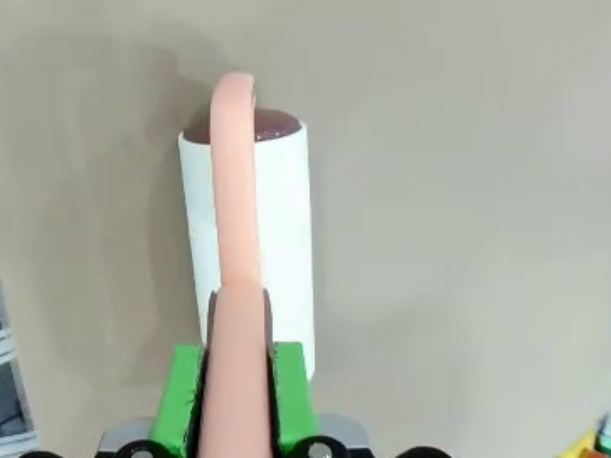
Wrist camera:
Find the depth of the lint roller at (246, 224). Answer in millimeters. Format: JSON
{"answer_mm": 168}
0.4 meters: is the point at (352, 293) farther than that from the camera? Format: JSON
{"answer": false}
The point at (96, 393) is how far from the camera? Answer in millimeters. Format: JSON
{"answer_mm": 233}
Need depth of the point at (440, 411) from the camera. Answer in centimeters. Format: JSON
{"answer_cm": 37.8}
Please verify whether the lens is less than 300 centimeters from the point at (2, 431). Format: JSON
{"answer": true}
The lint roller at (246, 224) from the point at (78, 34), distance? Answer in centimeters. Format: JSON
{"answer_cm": 9.1}
